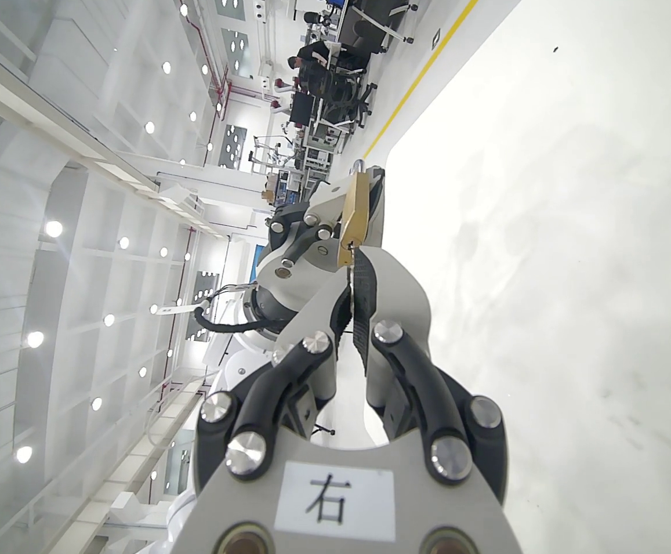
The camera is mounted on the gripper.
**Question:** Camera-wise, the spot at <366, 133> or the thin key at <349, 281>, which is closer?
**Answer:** thin key at <349, 281>

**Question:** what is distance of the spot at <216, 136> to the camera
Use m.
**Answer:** 5.98

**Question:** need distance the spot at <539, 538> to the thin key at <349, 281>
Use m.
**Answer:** 0.26

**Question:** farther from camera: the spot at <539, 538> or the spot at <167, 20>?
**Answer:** spot at <167, 20>

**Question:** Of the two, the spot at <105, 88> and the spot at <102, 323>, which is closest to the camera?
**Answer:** spot at <105, 88>

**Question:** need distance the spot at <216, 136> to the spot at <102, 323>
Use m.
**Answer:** 4.38

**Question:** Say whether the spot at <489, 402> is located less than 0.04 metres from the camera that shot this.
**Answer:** nope

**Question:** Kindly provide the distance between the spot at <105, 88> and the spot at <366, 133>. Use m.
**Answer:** 3.52

